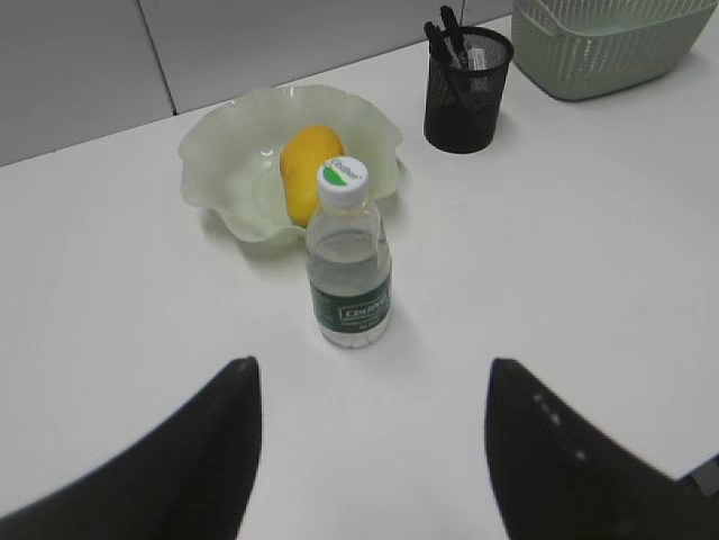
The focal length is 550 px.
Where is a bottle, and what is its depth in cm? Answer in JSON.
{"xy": [348, 250], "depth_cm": 35.5}
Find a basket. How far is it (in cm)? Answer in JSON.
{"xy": [582, 50], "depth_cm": 57.9}
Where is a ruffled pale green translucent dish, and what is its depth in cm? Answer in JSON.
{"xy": [230, 152], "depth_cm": 56.4}
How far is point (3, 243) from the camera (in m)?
0.524
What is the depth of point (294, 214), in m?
0.497
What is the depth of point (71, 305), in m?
0.477
